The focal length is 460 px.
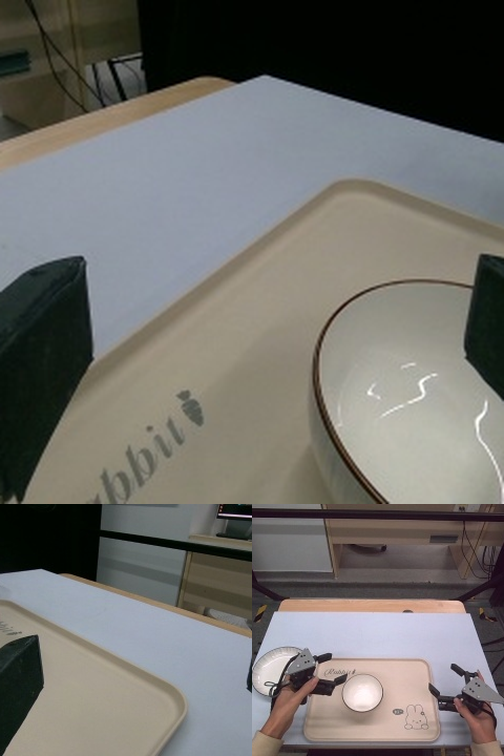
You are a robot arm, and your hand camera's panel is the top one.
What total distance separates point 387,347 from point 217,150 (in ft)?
0.958

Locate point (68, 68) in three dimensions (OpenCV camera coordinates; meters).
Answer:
(-0.598, -0.598, 1.447)

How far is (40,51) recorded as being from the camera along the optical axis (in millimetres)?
1352

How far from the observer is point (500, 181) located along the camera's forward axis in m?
0.428

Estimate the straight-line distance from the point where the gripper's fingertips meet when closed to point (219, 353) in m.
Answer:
0.136

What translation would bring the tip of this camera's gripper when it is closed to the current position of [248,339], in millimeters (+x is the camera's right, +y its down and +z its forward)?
(-6, 40, 136)

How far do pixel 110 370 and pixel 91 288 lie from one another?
70 mm

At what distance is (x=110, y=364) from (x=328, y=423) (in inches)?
4.83

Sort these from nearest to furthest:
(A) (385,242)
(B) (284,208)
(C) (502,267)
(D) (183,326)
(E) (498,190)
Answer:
(C) (502,267) → (D) (183,326) → (A) (385,242) → (B) (284,208) → (E) (498,190)

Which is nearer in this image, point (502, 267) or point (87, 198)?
point (502, 267)

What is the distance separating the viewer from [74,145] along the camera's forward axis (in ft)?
1.378

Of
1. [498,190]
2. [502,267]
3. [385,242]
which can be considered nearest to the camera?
[502,267]

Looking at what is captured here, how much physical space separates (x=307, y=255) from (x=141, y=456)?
17.2 cm

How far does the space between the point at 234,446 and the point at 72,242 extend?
0.182 meters

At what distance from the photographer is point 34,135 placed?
0.468 meters

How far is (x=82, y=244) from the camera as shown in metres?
0.306

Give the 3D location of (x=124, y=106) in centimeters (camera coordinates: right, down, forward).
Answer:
(-15.5, -17.8, 54.7)

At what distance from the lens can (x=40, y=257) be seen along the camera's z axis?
0.291m

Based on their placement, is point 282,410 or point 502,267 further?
point 282,410

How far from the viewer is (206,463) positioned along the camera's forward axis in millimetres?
193

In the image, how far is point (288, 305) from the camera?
0.274m

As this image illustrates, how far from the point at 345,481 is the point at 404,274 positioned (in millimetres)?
194

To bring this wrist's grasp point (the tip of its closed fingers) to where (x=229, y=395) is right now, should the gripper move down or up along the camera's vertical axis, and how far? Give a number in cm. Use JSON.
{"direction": "down", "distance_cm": 6.2}

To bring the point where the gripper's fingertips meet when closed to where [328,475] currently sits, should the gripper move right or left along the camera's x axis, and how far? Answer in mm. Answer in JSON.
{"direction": "right", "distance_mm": 21}

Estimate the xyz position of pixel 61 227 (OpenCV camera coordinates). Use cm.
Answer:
(-13.6, -1.7, 31.9)

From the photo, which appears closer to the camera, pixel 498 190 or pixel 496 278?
pixel 496 278

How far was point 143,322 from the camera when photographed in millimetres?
237
